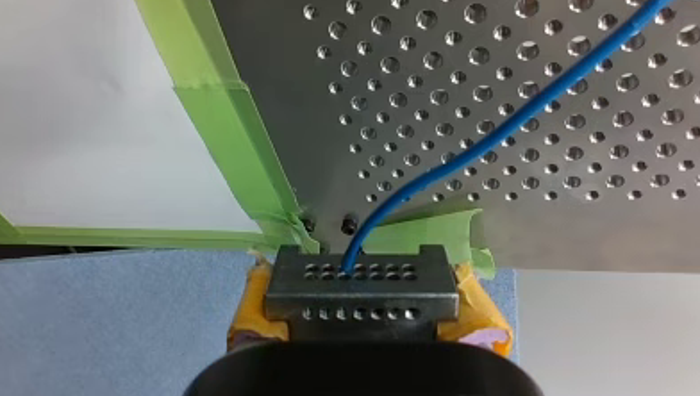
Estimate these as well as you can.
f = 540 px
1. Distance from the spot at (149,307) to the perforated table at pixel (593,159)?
~38.6 cm
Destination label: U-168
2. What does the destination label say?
U-168
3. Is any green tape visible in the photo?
Yes, there is green tape in the photo.
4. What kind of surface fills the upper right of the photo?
A grey metal plate with holes
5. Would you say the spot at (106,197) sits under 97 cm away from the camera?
Yes
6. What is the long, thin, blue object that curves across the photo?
It looks like a blue cable or cord.
